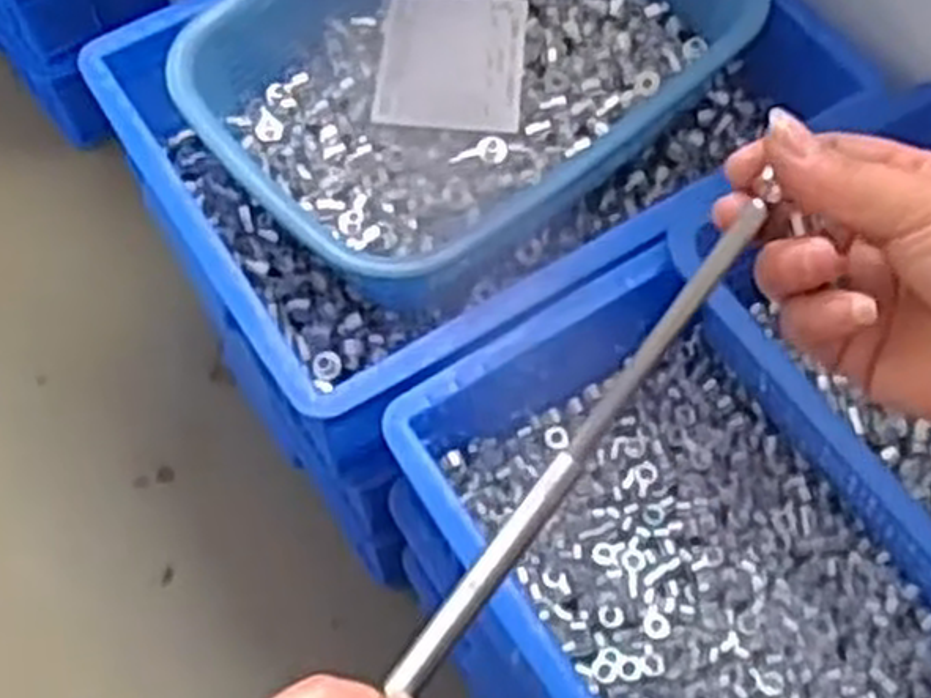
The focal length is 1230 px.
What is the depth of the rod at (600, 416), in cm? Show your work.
Opposite edges: (776, 188), (394, 697)
Physical span ~ 20.6 cm
Span in pixels = sqrt((776 - 394)**2 + (697 - 188)**2) = 636 px
Depth = focal length * physical span / span in pixels = 1230 * 20.6 / 636 = 39.8 cm
